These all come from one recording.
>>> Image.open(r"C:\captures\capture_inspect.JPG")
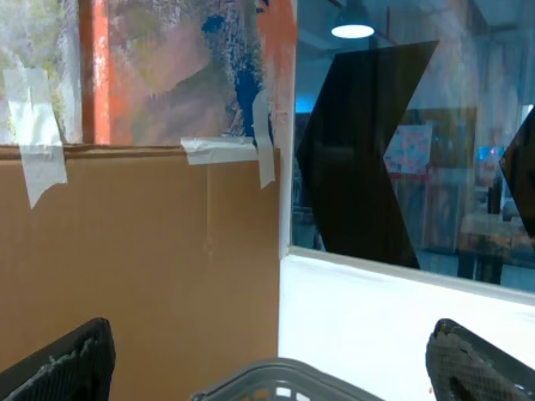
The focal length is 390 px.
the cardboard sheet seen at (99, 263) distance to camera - 544 millimetres
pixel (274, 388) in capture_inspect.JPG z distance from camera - 600 millimetres
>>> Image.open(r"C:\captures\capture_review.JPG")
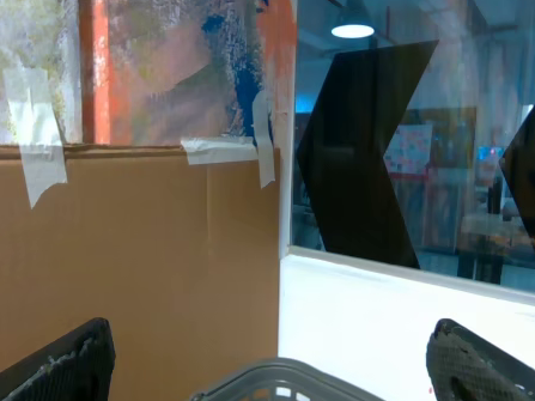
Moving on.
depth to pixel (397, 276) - 766 millimetres
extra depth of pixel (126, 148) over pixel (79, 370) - 480 millimetres
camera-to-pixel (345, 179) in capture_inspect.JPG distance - 830 millimetres
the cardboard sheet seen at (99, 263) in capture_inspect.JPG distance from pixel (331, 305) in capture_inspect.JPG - 495 millimetres
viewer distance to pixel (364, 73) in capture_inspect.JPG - 784 millimetres
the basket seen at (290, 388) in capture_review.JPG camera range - 595 millimetres
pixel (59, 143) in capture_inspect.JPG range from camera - 489 millimetres
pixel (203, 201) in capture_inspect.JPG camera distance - 688 millimetres
